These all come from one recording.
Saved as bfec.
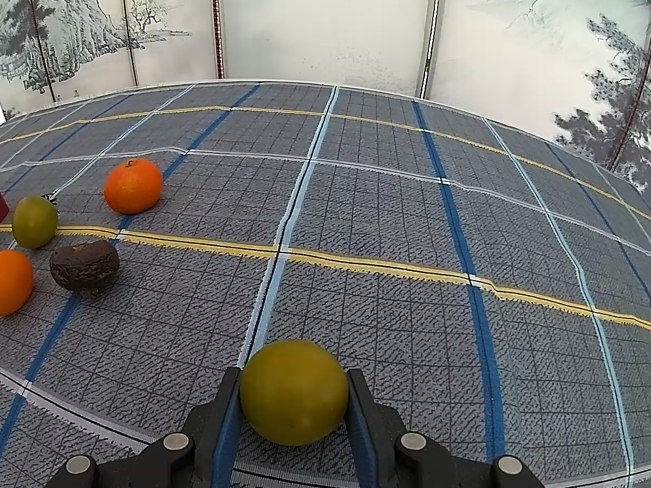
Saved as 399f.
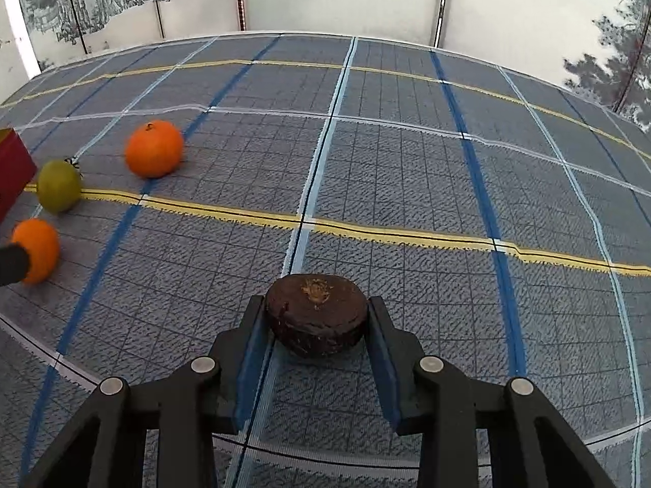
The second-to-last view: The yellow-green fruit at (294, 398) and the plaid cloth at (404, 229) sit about 5.3 in from each other.
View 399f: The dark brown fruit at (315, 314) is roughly 1.4 in across.
